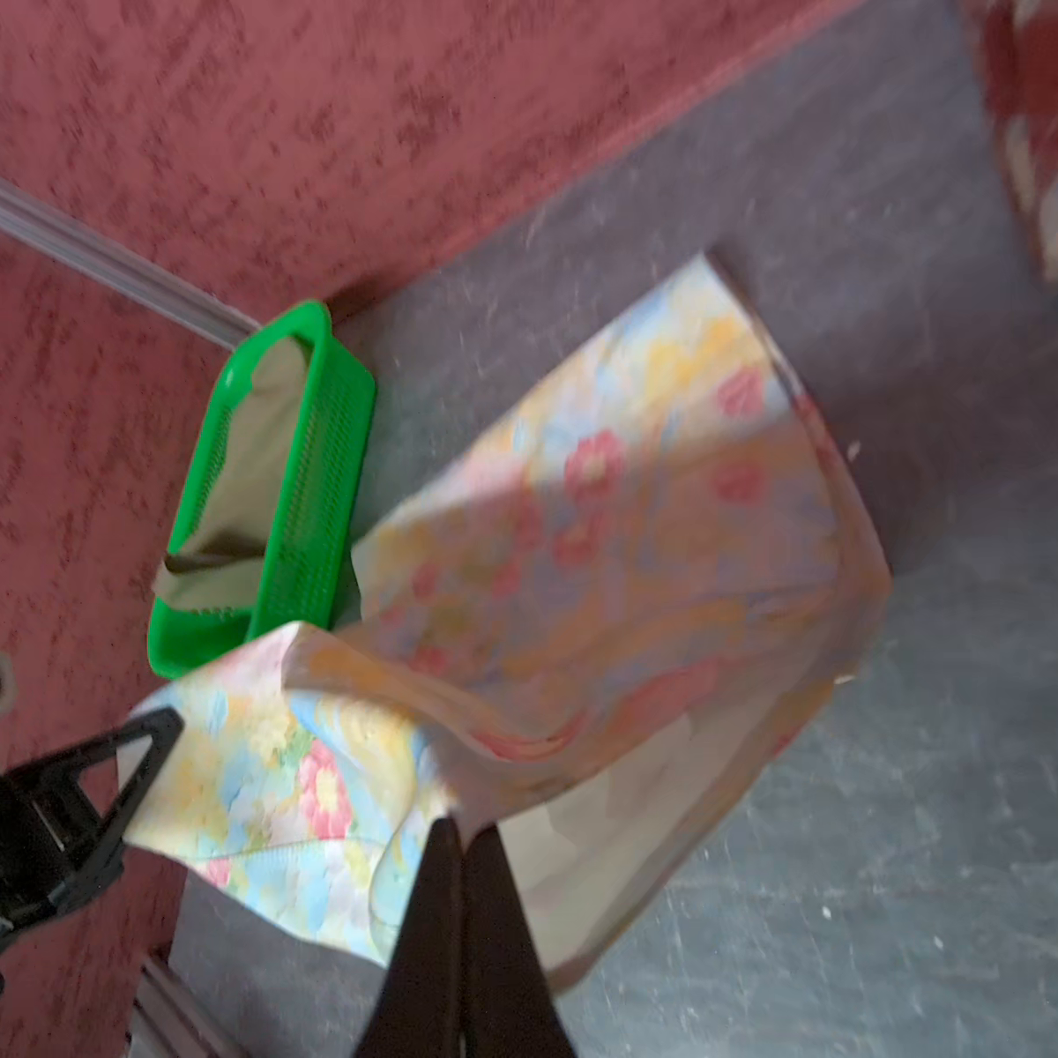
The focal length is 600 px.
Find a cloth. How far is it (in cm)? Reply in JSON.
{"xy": [625, 589], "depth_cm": 35.7}
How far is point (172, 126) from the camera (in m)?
0.55
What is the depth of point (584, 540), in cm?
39.3
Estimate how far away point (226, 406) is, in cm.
75.4
